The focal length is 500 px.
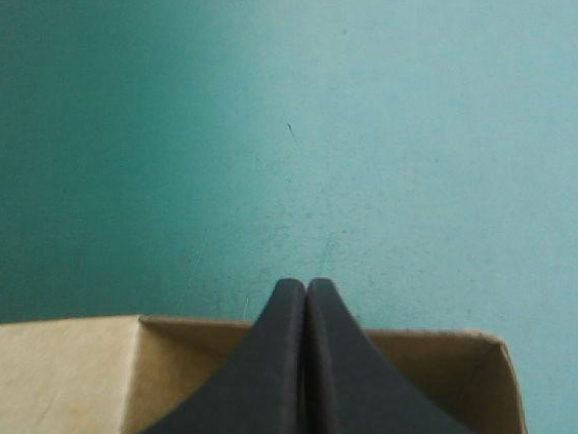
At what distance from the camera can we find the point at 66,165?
1.261ft

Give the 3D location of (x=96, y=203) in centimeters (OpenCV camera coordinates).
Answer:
(-13.9, -1.0, 37.2)

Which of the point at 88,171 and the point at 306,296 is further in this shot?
the point at 88,171

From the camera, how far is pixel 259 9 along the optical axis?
0.40 metres

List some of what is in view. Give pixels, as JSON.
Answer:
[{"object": "box", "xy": [55, 371]}]

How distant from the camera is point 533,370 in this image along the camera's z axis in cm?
29.9

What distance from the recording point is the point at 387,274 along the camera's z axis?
0.33m

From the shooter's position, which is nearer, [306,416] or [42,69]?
[306,416]

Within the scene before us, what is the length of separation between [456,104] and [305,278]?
161 mm

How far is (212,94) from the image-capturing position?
38.3 centimetres

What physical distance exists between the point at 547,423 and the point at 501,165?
15.5 centimetres

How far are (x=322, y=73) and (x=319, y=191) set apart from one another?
3.68 inches

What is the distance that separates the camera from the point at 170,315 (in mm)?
342

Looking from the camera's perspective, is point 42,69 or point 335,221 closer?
point 335,221

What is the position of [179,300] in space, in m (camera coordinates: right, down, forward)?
(-0.072, 0.055, 0.344)

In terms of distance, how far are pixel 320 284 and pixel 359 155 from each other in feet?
0.81

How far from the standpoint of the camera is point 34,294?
1.181 feet

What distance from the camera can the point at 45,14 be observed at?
42.7cm
